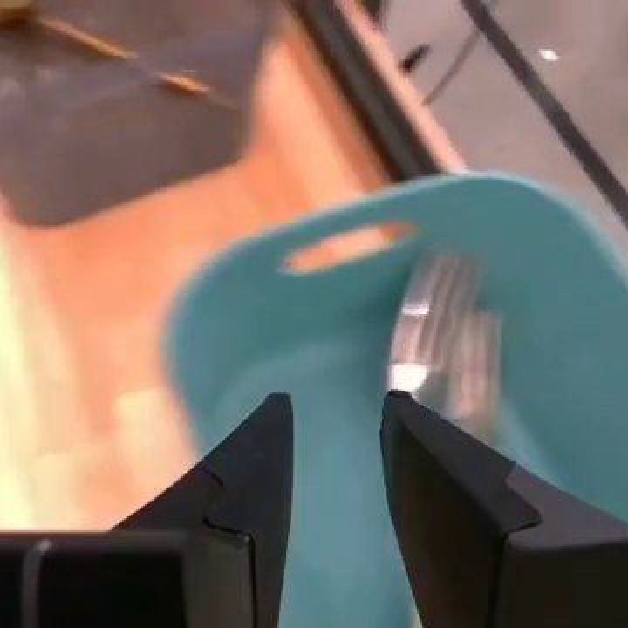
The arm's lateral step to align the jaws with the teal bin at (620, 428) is 97 mm right.
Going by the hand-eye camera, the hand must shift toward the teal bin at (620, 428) down.
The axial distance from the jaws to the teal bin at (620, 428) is 64 mm.
